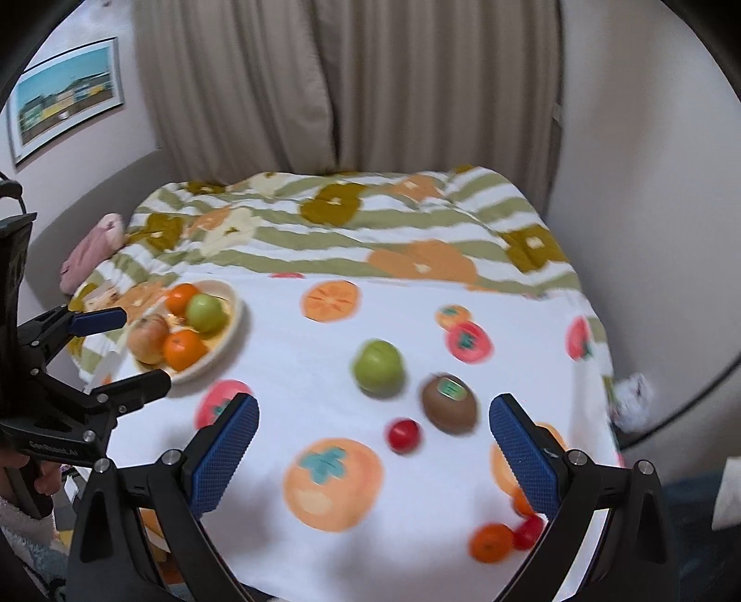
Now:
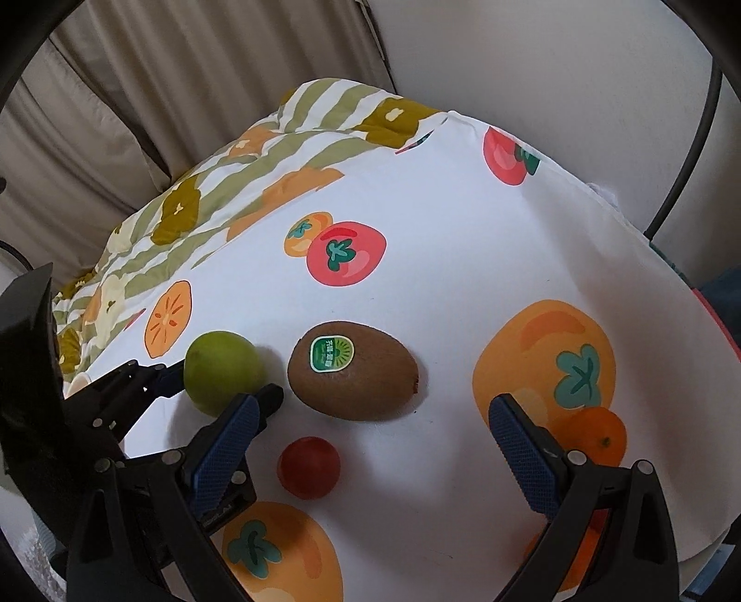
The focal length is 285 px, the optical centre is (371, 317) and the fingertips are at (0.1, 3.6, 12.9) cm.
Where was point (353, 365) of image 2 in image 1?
[461, 402]
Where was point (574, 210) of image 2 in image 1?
[586, 393]
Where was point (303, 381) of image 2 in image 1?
[432, 394]
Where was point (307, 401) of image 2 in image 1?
[424, 404]
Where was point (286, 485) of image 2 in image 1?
[385, 438]
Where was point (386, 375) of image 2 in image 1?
[469, 413]
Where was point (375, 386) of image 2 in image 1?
[463, 415]
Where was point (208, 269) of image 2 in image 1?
[378, 291]
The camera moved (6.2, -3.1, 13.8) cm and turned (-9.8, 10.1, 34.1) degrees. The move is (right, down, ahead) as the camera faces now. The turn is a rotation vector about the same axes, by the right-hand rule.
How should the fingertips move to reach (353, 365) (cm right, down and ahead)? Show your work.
In image 1: (461, 402)
Lens distortion: too large to triangulate
Depth ≈ 12.2 cm
Right of the camera = (x - centre x) × depth / focal length = (353 - 371) × 12.2 / 285 = -0.8 cm
Down from the camera = (y - centre y) × depth / focal length = (365 - 317) × 12.2 / 285 = 2.1 cm
From the fingertips = (right, down, depth) - fingertips = (-0.8, 2.1, 12.2) - (0.1, 3.6, 12.9) = (-0.9, -1.5, -0.7) cm
Would closing now pinch that exact spot? maybe
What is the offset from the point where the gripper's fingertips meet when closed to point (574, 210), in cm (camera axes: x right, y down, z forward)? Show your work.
In image 1: (586, 393)
Lens distortion: too large to triangulate
Depth ≈ 12.4 cm
Right of the camera ≈ 11.7 cm
Down from the camera ≈ -6.1 cm
From the fingertips = (right, down, depth) - fingertips = (11.7, -6.1, 12.4) - (0.1, 3.6, 12.9) = (11.6, -9.7, -0.5) cm
Would closing now pinch that exact spot? no
